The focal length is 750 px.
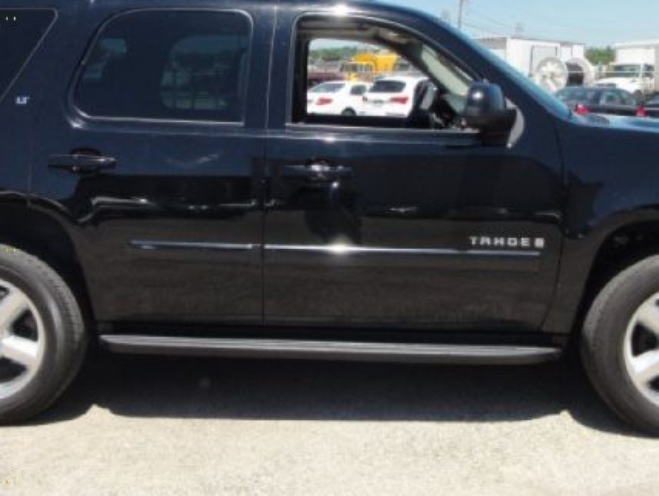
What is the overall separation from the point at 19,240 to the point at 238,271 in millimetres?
1076

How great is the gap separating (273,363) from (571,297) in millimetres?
1730

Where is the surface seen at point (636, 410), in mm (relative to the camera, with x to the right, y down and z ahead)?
(1356, 707, 3466)

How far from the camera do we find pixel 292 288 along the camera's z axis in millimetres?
3427

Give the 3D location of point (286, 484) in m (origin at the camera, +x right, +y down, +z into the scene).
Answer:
(-0.17, 0.93, 3.10)

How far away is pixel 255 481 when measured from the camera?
10.2 ft

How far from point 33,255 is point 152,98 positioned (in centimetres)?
91

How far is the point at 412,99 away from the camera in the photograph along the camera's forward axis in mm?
4461

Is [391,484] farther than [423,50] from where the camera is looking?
No

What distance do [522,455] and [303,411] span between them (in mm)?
1034

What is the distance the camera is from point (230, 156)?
332cm

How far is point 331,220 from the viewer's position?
11.0 feet

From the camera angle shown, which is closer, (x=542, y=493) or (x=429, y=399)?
(x=542, y=493)

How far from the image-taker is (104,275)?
3.43 m

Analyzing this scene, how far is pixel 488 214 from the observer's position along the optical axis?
3.35 m

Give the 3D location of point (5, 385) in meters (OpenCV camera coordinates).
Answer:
(-1.50, 0.63, 3.52)

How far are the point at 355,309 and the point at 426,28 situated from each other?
4.43 ft

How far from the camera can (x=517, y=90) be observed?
3415mm

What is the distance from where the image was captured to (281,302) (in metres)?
3.46

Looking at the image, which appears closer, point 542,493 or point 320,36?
point 542,493

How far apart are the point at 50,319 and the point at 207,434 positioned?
0.88m
